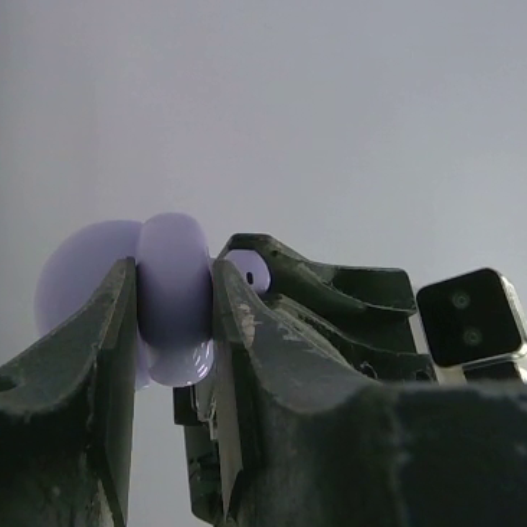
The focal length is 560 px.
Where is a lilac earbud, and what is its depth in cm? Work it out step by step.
Pixel: (172, 252)
Endpoints: (172, 213), (176, 384)
Size in pixels = sqrt((176 - 172)^2 + (384 - 213)^2) = 171 px
True size: about 4.4 cm
Depth = focal length * true size / size in pixels = 560 * 4.4 / 171 = 14.4 cm
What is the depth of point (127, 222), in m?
0.17
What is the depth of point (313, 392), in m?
0.07
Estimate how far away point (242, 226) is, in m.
0.80
